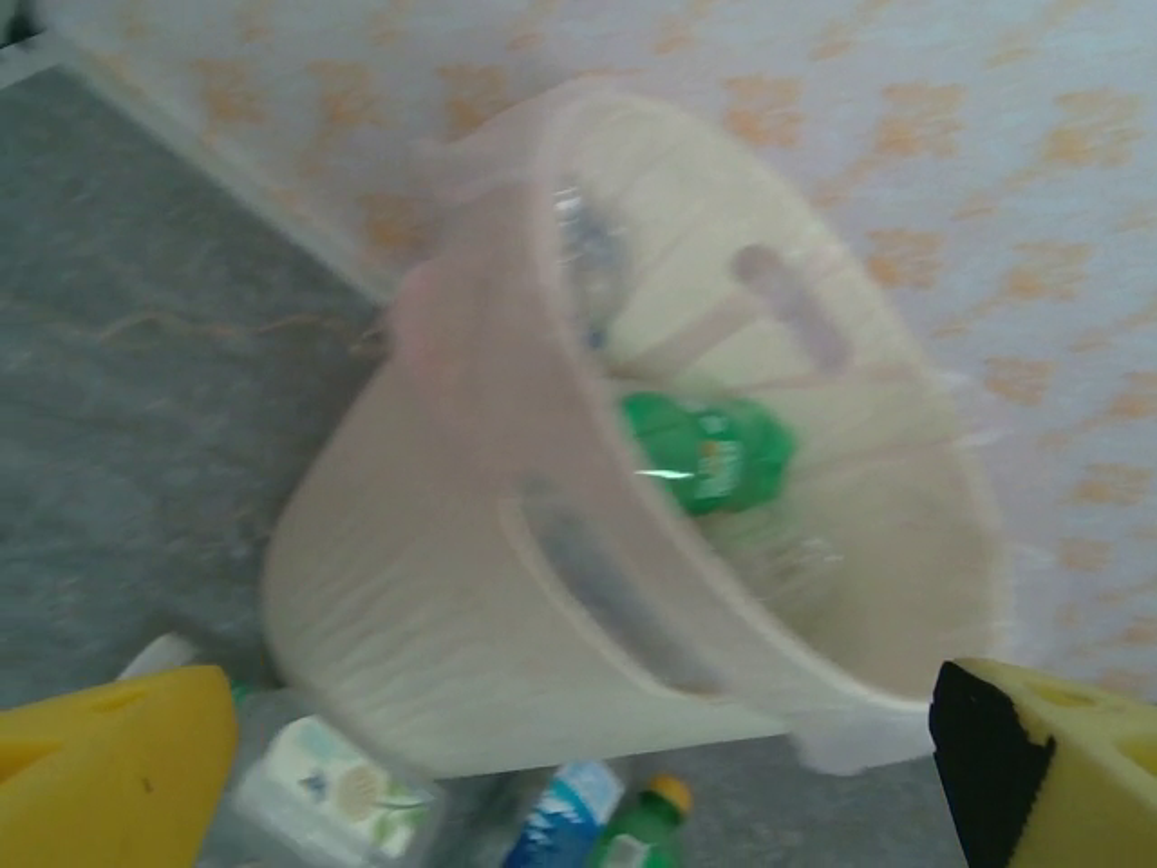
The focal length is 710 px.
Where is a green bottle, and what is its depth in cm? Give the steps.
Location: (720, 456)
Edge pixels: (702, 515), (711, 403)
Span in pixels = sqrt((711 - 702)^2 + (515 - 403)^2) = 112 px
Real span ≈ 5.3 cm
Distance = focal length * real span / span in pixels = 710 * 5.3 / 112 = 33.6 cm
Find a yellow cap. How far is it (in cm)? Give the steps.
Location: (669, 787)
Edge pixels: (652, 777), (691, 804)
Span in pixels = sqrt((691 - 652)^2 + (804 - 777)^2) = 47 px
Real span ≈ 3.0 cm
Distance = focal length * real span / span in pixels = 710 * 3.0 / 47 = 45.3 cm
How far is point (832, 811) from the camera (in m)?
0.615
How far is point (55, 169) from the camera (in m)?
0.443
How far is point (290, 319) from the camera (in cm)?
50.1
